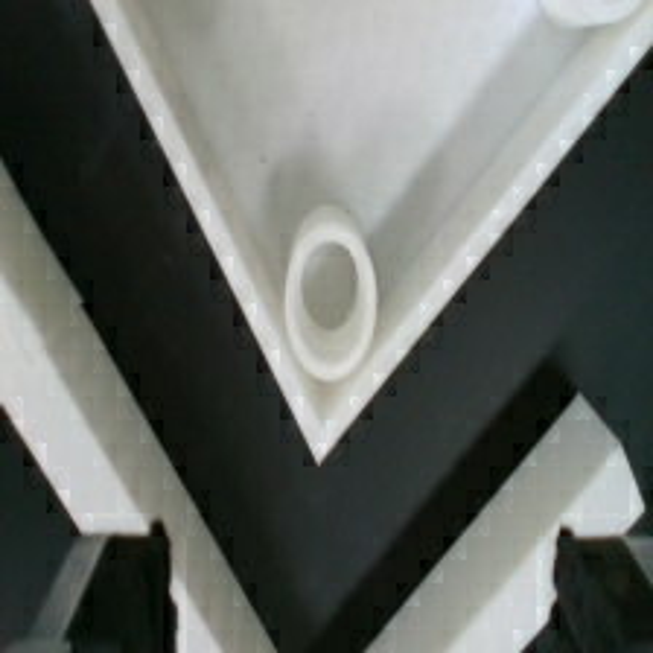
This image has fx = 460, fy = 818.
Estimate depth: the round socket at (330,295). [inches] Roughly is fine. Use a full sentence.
Along the camera's viewing axis, the round socket at (330,295) is 7in out.
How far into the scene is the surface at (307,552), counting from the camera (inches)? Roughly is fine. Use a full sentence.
The surface at (307,552) sits 8in from the camera.
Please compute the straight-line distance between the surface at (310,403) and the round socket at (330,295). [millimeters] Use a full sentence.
The vector from the surface at (310,403) to the round socket at (330,295) has a length of 32mm.
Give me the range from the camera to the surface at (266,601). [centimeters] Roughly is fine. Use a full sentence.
The surface at (266,601) has a depth from the camera of 21cm.
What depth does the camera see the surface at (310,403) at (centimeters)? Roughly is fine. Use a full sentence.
The surface at (310,403) sits 15cm from the camera.
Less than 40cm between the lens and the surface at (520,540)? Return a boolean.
True
